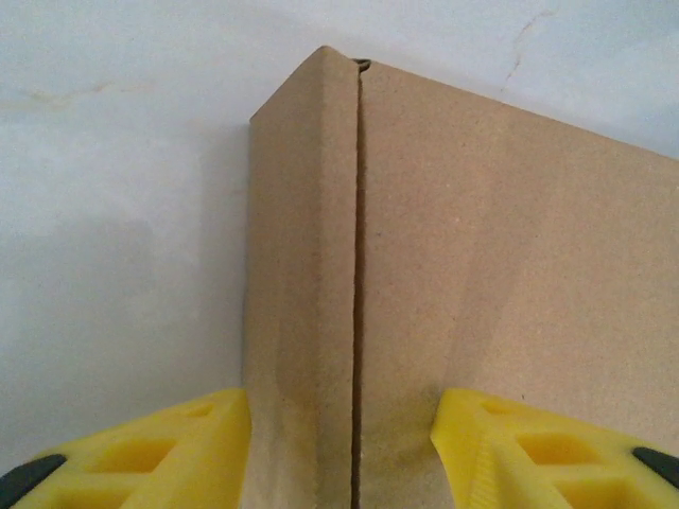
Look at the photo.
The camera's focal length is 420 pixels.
<question>fingertips to the box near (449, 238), forward component along the gripper's pointing direction only? No need to be exact. Tell me briefly.</question>
<answer>Roughly 23 mm ahead of the tips.</answer>
<question>do i go right to grab the box?</question>
<answer>Yes.</answer>
